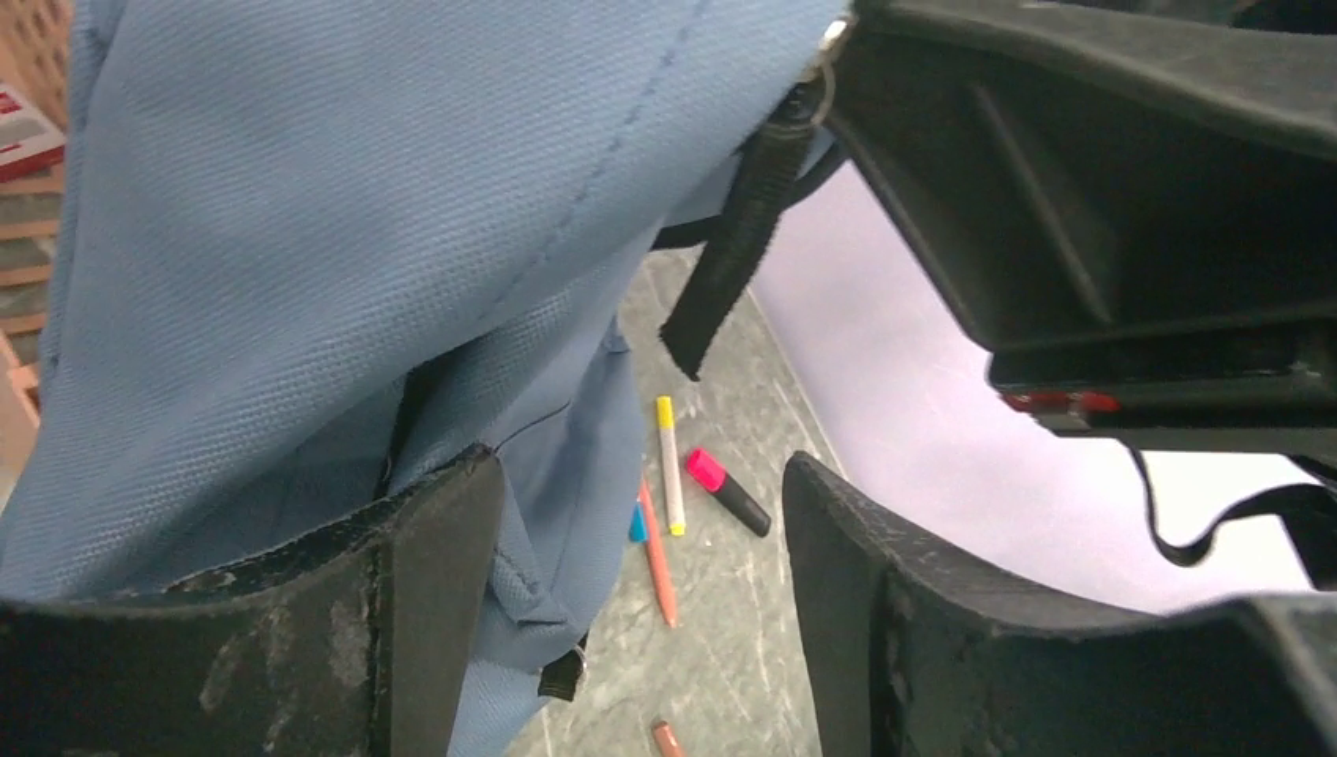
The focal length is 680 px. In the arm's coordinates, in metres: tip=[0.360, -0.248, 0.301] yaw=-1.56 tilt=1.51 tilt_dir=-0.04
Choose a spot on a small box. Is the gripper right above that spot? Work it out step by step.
Small box: pixel (43, 156)
Spot straight below the gripper: (638, 462)
Offset right in the picture ≈ -0.176 m
Offset up in the picture ≈ 0.211 m
Picture right, in the arm's axes = (cos(yaw), sin(yaw)) = (cos(-1.56), sin(-1.56)) = (0.011, -1.000)
Picture up, in the arm's axes = (-sin(yaw), cos(yaw)) = (1.000, 0.011)
Move = offset right × picture right + offset up × picture up = -0.176 × (0.011, -1.000) + 0.211 × (1.000, 0.011) = (0.209, 0.178) m
Goal = tip + move = (0.360, -0.248) + (0.209, 0.178) = (0.569, -0.070) m
Length of the move = √(0.209² + 0.178²) = 0.275 m
Lined up (within 0.02 m)? 0.275 ≥ 0.02, so no
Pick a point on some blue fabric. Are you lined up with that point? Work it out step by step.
Blue fabric: pixel (382, 180)
Spot straight below the gripper: (638, 462)
Offset right in the picture ≈ -0.073 m
Offset up in the picture ≈ 0.005 m
Picture right, in the arm's axes = (cos(yaw), sin(yaw)) = (cos(-1.56), sin(-1.56)) = (0.011, -1.000)
Picture up, in the arm's axes = (-sin(yaw), cos(yaw)) = (1.000, 0.011)
Move = offset right × picture right + offset up × picture up = -0.073 × (0.011, -1.000) + 0.005 × (1.000, 0.011) = (0.004, 0.073) m
Goal = tip + move = (0.360, -0.248) + (0.004, 0.073) = (0.364, -0.175) m
Length of the move = √(0.004² + 0.073²) = 0.073 m
Lined up (within 0.02 m)? 0.073 ≥ 0.02, so no
